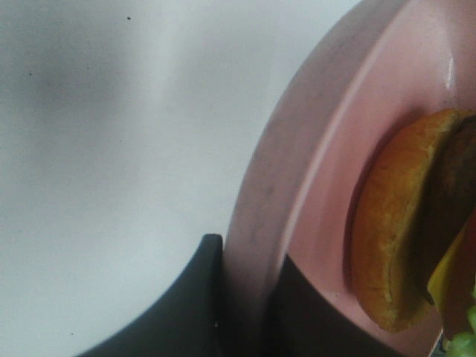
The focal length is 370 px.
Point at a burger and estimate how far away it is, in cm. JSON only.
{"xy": [405, 222], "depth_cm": 14.3}
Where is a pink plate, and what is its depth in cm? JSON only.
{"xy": [275, 172], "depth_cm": 8.2}
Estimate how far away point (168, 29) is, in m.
0.229
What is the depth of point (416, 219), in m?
0.146
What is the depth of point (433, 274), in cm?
13.5
